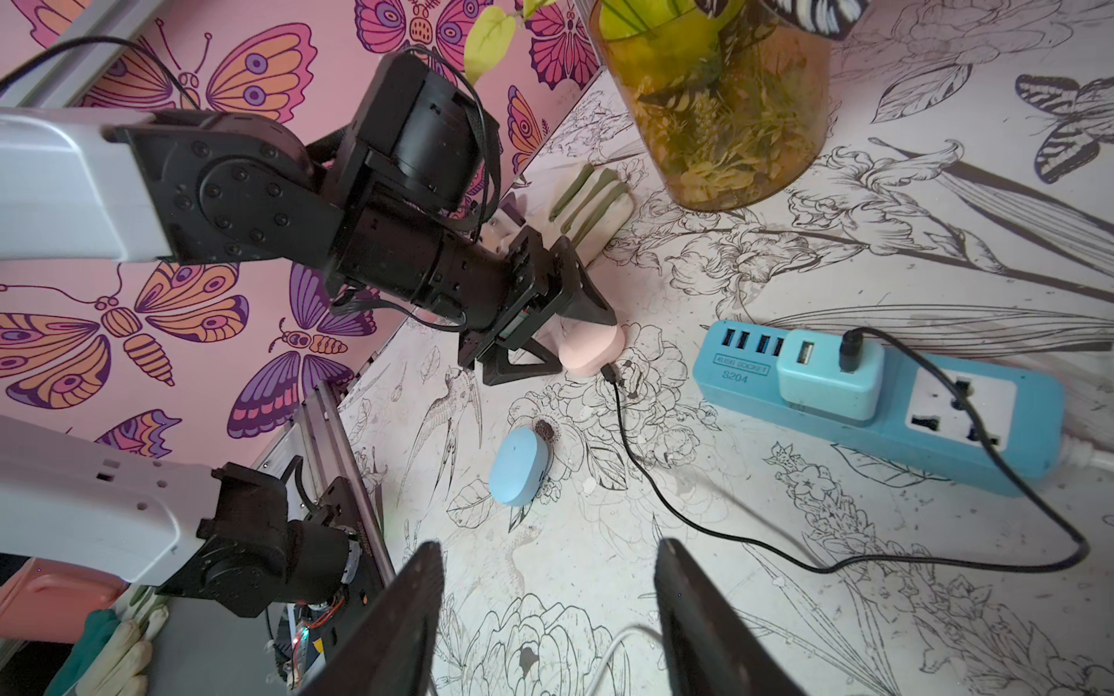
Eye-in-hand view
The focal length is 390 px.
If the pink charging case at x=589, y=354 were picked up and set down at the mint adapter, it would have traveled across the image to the right.
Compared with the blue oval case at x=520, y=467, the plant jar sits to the right in the photo.
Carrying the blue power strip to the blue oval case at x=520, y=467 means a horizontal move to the left in the frame.
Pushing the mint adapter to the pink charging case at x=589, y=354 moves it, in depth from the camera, farther
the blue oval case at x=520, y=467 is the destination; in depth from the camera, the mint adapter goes farther
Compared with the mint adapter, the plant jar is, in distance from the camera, farther.
